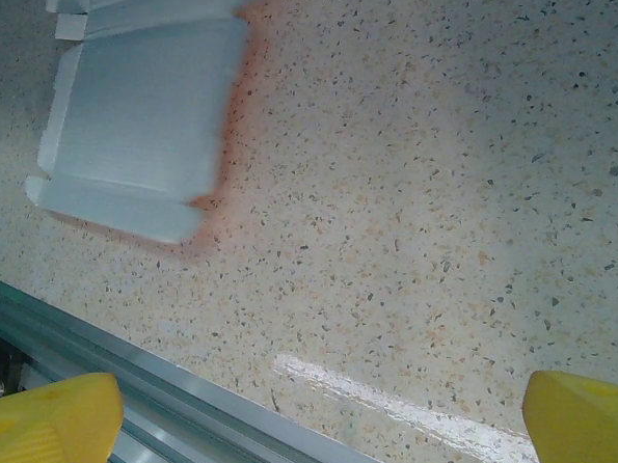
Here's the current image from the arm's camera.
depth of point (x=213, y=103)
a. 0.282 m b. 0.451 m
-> a.
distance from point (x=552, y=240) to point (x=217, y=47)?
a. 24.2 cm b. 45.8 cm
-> a.
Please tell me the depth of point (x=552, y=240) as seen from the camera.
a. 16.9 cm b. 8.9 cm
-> a.
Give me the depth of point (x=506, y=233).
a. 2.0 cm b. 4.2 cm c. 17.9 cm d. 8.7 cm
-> c.
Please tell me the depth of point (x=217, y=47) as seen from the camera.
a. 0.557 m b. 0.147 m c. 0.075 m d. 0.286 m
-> d.
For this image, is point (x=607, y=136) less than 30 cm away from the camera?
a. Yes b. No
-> a.
